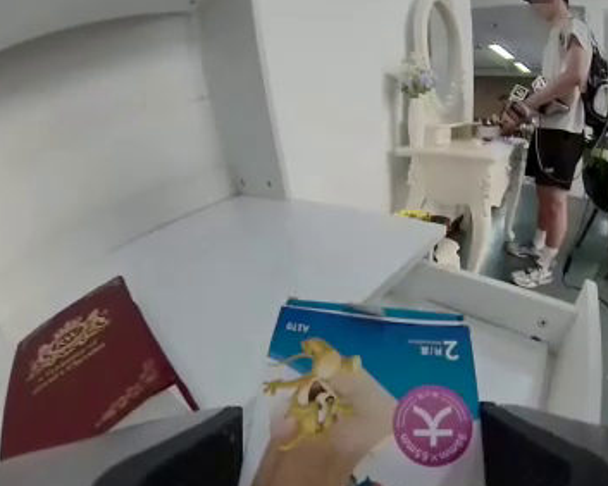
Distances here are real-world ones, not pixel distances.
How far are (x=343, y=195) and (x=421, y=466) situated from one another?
1.029m

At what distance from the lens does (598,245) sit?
130.0 cm

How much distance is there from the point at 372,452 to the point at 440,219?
1042 millimetres

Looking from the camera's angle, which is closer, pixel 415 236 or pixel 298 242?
pixel 415 236

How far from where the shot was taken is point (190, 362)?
0.206 m

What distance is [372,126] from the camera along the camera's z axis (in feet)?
3.484

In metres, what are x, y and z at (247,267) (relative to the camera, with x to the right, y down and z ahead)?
(-0.075, 0.032, 0.342)

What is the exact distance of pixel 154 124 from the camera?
599mm

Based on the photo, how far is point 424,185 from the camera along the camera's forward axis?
1.102 metres

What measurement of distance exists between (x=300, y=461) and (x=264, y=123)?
0.590 m

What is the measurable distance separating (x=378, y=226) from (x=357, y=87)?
82.0 cm

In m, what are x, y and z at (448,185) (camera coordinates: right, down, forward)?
(0.606, -0.266, 1.004)

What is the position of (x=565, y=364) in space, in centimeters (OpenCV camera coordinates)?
(28.1, 12.6, 17.3)

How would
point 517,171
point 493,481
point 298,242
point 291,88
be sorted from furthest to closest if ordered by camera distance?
point 517,171 → point 291,88 → point 298,242 → point 493,481

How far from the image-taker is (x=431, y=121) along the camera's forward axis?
3.665 feet

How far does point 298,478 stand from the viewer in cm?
6.7

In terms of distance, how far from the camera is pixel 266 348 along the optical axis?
20.4cm

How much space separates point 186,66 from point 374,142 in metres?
0.774

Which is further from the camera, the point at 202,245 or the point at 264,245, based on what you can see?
the point at 202,245

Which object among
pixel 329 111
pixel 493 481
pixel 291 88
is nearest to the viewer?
pixel 493 481

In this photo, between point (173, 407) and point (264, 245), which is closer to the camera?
point (173, 407)

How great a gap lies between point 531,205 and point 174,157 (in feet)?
9.531

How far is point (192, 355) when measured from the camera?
21.4 centimetres
